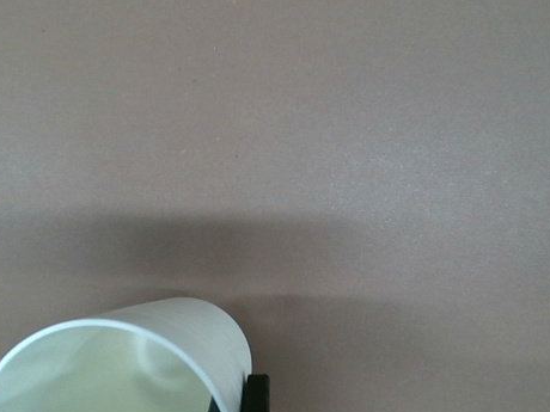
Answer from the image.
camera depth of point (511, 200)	21.7 cm.
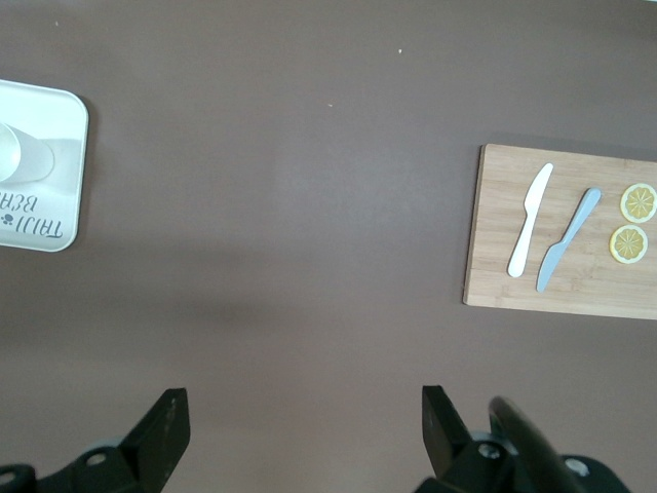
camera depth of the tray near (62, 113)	53.8 cm.
